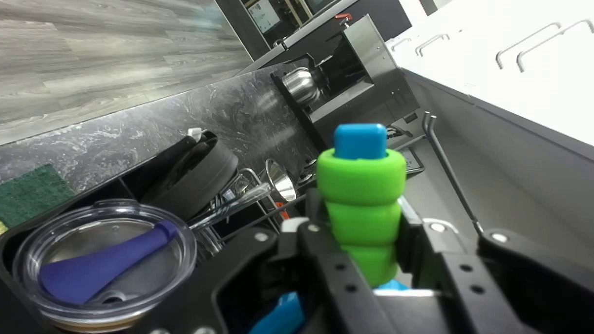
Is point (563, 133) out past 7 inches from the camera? Yep
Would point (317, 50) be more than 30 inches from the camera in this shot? Yep
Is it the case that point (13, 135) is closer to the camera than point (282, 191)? Nope
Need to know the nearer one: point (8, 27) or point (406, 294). Point (406, 294)
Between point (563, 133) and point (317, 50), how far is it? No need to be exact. ~53 inches
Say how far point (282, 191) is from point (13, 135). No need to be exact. ~49 inches
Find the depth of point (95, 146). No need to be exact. ~18 inches
